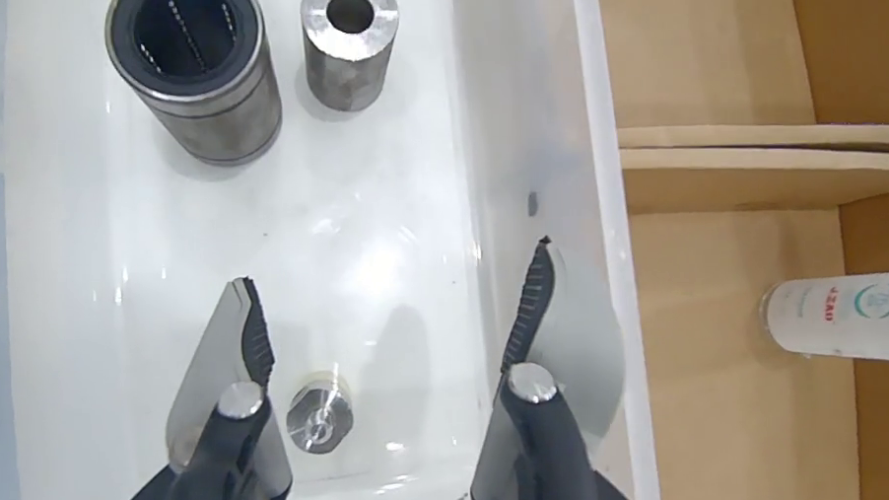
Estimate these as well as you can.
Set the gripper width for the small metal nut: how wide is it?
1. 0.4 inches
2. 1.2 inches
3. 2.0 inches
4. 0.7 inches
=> 2. 1.2 inches
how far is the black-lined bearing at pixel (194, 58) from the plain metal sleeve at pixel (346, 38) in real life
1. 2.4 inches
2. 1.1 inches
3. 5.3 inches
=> 1. 2.4 inches
